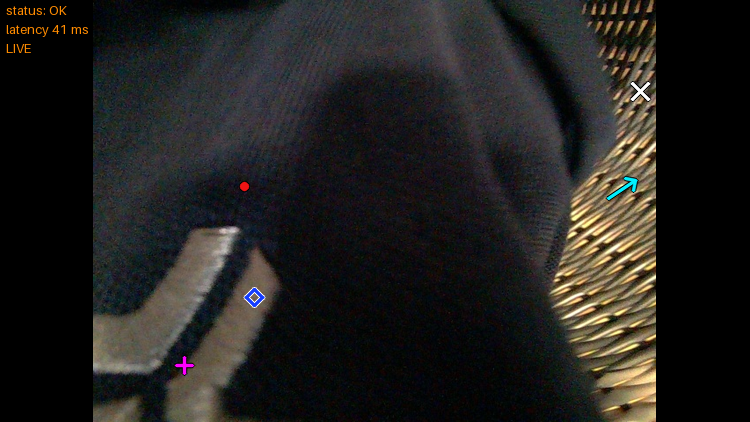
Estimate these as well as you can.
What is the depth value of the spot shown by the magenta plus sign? around 0.063 metres
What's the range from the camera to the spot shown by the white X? around 0.212 metres
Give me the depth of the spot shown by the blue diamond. around 0.064 metres
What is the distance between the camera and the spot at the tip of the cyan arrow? around 0.202 metres
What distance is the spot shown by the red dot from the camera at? around 0.066 metres
